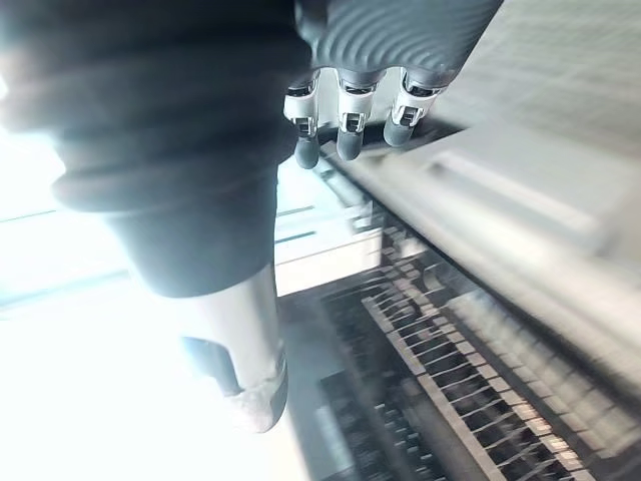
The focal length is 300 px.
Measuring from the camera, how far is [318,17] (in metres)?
0.066

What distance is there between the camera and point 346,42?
0.065 meters

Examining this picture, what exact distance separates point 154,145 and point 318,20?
0.143 feet

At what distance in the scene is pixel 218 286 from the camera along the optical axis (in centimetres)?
6.8

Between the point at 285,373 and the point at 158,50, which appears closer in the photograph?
the point at 158,50

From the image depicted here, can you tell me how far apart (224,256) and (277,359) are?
0.041m

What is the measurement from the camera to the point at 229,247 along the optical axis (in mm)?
62

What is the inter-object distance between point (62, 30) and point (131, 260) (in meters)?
0.039

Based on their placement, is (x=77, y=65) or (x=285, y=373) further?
(x=285, y=373)

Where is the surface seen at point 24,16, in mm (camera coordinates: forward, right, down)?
(48, -48, -39)

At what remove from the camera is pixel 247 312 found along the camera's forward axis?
75mm

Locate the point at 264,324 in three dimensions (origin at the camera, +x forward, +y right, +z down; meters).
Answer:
(0.080, -0.013, 0.019)

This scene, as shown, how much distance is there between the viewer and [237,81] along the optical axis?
0.047 m

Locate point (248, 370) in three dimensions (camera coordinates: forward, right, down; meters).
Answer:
(0.085, -0.018, 0.033)

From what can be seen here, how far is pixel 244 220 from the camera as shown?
6.1 centimetres

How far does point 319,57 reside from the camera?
0.227 feet

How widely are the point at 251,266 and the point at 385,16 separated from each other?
58 mm

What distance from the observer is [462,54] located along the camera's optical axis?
7.1 cm

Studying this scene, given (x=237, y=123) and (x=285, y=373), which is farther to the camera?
(x=285, y=373)

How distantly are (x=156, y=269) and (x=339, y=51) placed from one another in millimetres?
62
